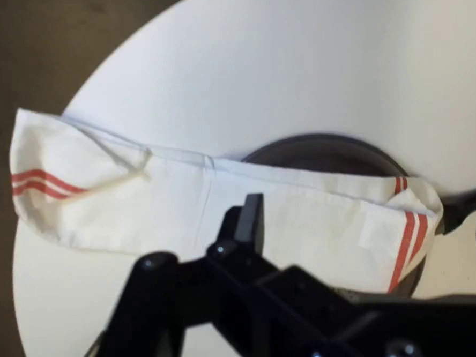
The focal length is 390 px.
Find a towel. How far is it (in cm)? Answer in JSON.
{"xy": [317, 223], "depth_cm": 47.2}
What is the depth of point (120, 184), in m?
0.480
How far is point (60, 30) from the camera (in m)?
1.210
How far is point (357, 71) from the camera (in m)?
0.501
